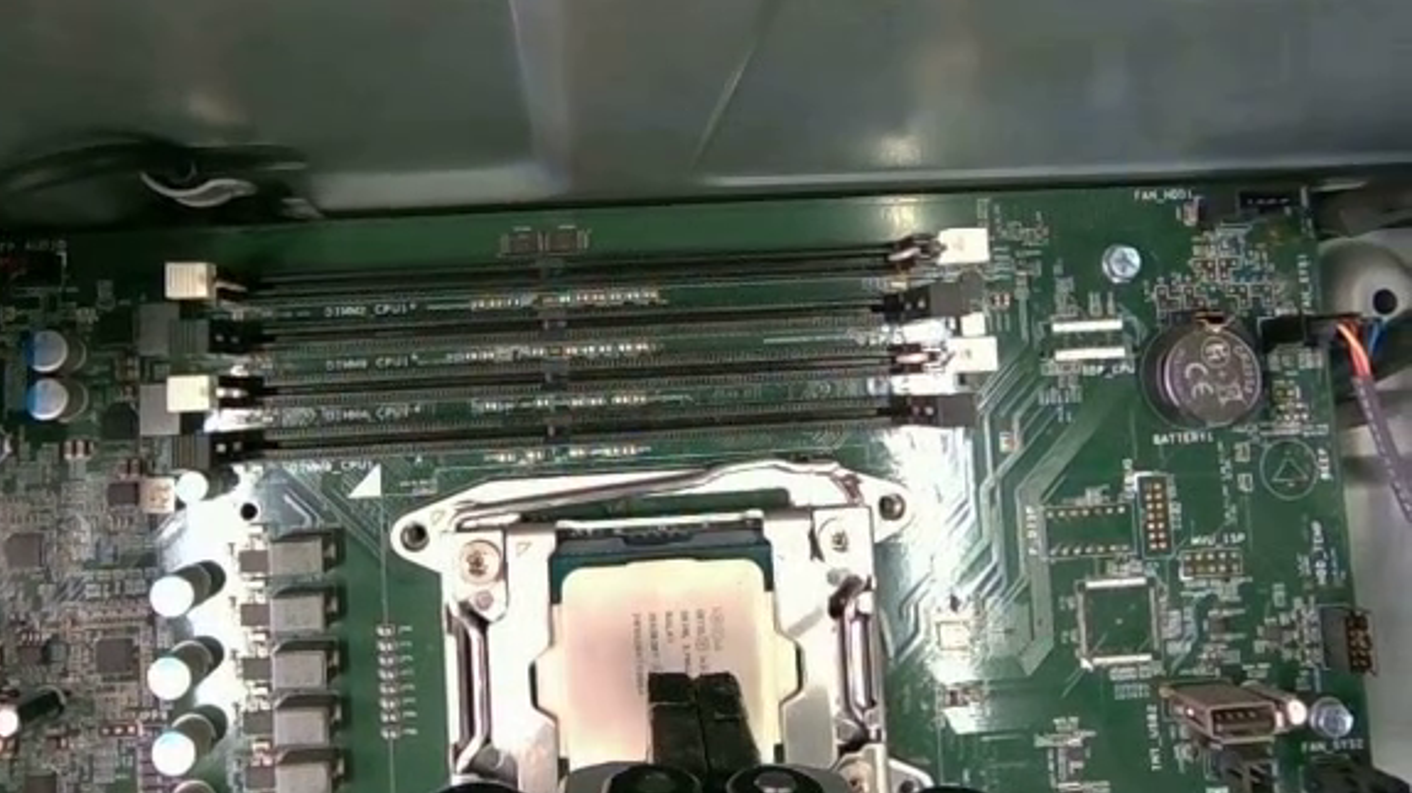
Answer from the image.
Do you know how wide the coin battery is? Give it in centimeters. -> 2.3 cm.
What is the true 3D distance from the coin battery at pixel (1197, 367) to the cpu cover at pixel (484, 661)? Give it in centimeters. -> 15.2 cm.
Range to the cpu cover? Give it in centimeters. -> 18.3 cm.
